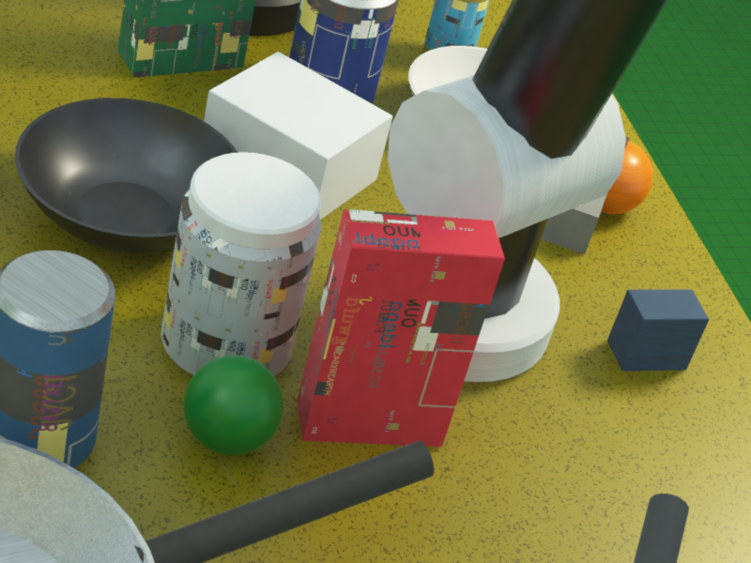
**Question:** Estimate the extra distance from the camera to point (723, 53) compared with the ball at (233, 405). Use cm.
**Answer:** 235.6

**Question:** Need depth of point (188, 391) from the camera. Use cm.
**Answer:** 94.6

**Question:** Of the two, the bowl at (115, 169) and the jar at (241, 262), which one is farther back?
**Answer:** bowl

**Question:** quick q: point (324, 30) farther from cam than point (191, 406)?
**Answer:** Yes

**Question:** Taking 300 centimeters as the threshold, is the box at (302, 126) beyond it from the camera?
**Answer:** No

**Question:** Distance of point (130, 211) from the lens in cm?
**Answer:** 111.9

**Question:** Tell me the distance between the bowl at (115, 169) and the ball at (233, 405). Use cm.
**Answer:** 28.8

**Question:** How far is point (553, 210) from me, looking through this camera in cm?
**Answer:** 100.5

